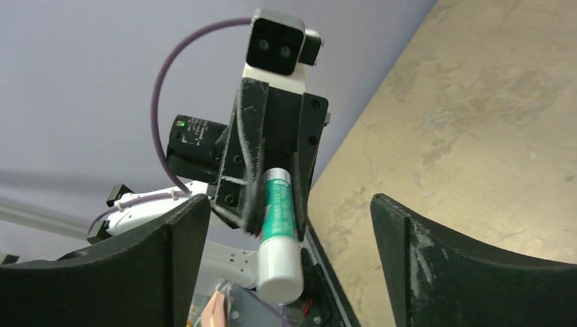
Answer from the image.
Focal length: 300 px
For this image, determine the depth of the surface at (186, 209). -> 12 cm
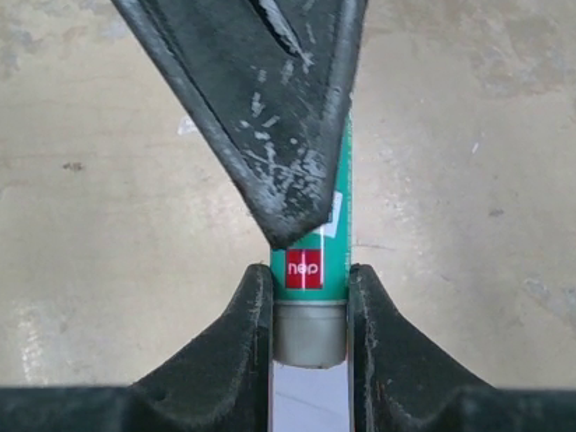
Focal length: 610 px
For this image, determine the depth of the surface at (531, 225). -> 43 cm
